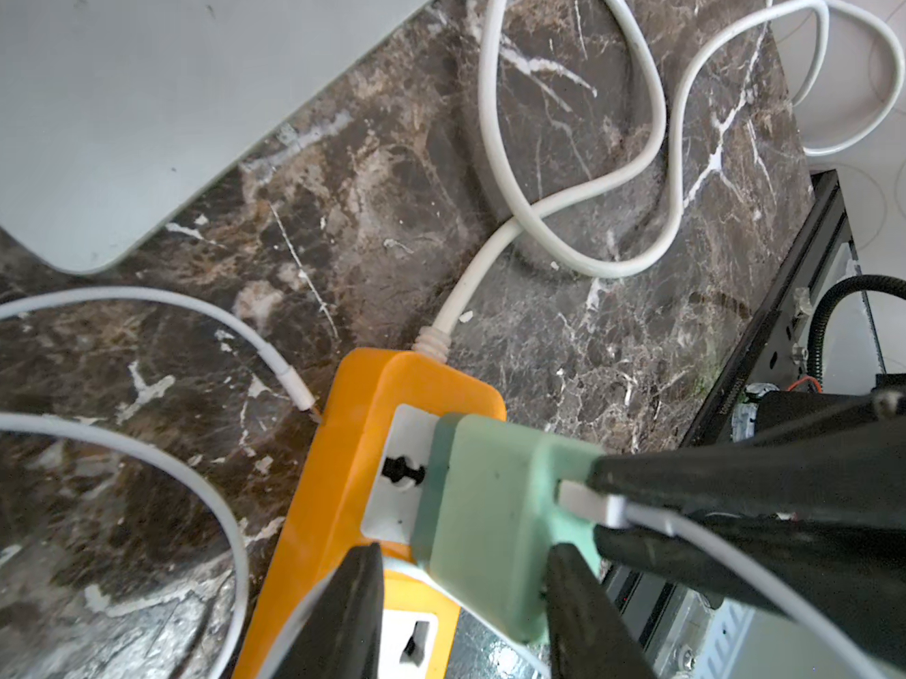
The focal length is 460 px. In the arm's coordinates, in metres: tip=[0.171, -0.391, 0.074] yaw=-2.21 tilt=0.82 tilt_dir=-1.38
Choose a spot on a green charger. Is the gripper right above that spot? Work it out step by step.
Green charger: at (489, 523)
Going straight down, the gripper lands at: (389, 527)
Offset right in the picture: about 0.009 m
Offset up in the picture: about 0.007 m
Picture right, in the arm's axes = (cos(yaw), sin(yaw)) = (cos(-2.21), sin(-2.21)) = (-0.597, -0.803)
Picture up, in the arm's axes = (-sin(yaw), cos(yaw)) = (0.803, -0.597)
Move = offset right * picture right + offset up * picture up = 0.009 * (-0.597, -0.803) + 0.007 * (0.803, -0.597) = (0.000, -0.011) m
Target = tip + move = (0.171, -0.391) + (0.000, -0.011) = (0.171, -0.402) m
Distance to move = sqrt(0.000^2 + (-0.011)^2) = 0.011 m
Lined up (within 0.02 m)? 0.011 < 0.02, so yes
